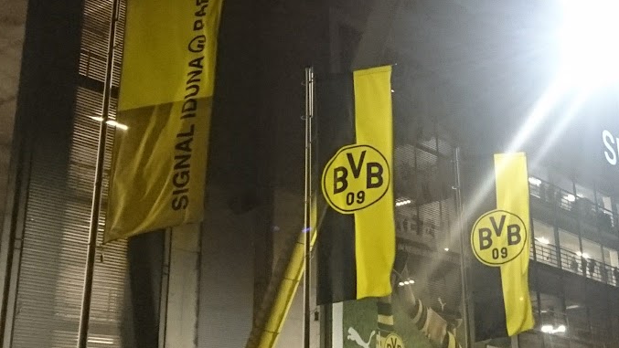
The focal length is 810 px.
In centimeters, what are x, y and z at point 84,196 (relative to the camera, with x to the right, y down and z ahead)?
(-576, 56, 2295)

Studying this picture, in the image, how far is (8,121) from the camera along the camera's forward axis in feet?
73.3

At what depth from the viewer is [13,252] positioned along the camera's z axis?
2126cm

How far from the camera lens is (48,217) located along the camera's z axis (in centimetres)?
2216

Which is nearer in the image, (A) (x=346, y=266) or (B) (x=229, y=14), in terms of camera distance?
(A) (x=346, y=266)

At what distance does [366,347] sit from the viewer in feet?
86.8

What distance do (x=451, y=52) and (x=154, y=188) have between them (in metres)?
21.6

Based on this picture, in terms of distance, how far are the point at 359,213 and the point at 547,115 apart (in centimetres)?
2688

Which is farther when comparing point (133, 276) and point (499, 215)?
point (133, 276)

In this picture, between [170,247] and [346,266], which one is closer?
[346,266]

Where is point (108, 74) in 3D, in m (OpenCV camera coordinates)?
(-3.43, -1.78, 15.06)

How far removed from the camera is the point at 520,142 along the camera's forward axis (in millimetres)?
37951

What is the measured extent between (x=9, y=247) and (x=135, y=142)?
6069 millimetres

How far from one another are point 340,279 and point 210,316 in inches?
357

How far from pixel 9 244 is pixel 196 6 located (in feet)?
27.1

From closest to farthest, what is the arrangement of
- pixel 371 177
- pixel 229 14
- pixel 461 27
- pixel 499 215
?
1. pixel 371 177
2. pixel 499 215
3. pixel 229 14
4. pixel 461 27

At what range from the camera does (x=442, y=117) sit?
32.8 m

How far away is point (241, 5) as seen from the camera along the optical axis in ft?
90.9

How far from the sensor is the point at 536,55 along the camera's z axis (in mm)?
39126

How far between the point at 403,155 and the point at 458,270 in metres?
4.83

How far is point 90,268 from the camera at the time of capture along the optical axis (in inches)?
558

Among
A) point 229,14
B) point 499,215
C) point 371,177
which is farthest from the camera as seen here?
point 229,14

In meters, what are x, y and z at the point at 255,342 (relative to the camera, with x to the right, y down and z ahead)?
(-1.31, 4.45, 22.43)
